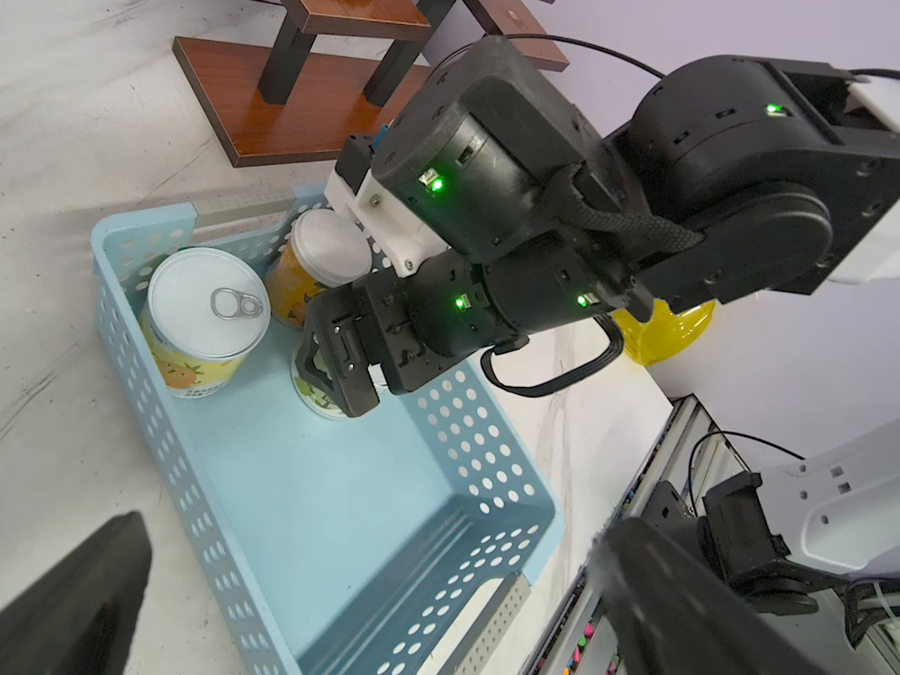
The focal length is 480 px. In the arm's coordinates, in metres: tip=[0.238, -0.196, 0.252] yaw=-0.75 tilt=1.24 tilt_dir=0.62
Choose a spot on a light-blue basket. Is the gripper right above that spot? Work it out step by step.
Light-blue basket: pixel (348, 523)
Where the gripper would land: (152, 652)
Offset right in the image ≈ 0.110 m
Offset up in the image ≈ 0.074 m
Image right, in the arm's axes = (cos(yaw), sin(yaw)) = (cos(-0.75), sin(-0.75)) = (0.732, -0.682)
Image up, in the arm's axes = (-sin(yaw), cos(yaw)) = (0.682, 0.732)
Move = offset right · image right + offset up · image up = 0.110 · (0.732, -0.682) + 0.074 · (0.682, 0.732) = (0.131, -0.021) m
Target = tip + move = (0.238, -0.196) + (0.131, -0.021) = (0.369, -0.217) m
Distance to move = √(0.131² + (-0.021)²) = 0.133 m
Lined up (within 0.02 m)? 0.133 ≥ 0.02, so no
